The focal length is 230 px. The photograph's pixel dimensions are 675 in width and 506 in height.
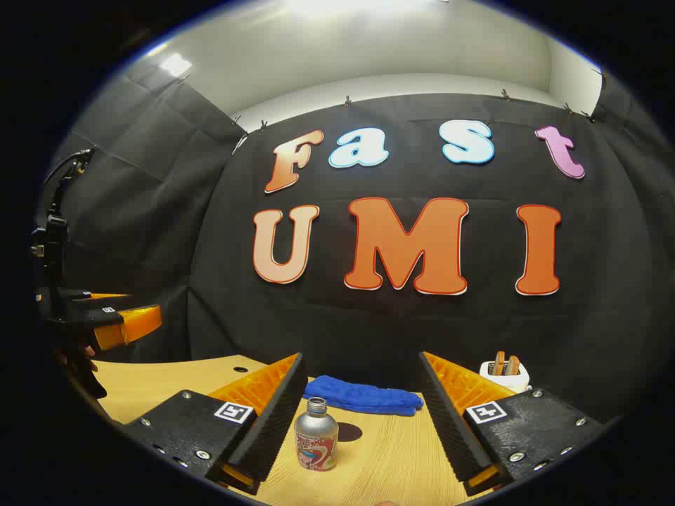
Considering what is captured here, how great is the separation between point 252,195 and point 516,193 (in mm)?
1044

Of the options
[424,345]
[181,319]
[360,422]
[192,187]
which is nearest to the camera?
[360,422]

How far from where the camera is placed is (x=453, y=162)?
630 millimetres

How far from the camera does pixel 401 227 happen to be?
2.056 ft

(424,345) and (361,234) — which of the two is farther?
(361,234)

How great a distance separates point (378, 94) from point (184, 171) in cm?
120.2

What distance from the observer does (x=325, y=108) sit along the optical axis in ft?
3.491

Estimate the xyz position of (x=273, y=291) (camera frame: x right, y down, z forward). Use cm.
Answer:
(-23.2, 15.3, 77.1)

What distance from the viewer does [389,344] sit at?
58.5 centimetres

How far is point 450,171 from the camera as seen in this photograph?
62.3 cm

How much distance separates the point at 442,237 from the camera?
1.868 feet

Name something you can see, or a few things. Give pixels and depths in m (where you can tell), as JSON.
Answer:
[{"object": "blue towel", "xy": [363, 396], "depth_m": 0.502}, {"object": "wooden table", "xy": [394, 457]}]

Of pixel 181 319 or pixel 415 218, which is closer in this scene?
pixel 415 218

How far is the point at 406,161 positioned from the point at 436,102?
510mm

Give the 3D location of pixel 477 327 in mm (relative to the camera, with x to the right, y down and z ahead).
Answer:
(371, 228, 489)

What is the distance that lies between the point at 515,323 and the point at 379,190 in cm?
62.4

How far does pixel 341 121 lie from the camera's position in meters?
0.955

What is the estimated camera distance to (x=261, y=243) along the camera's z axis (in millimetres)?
842
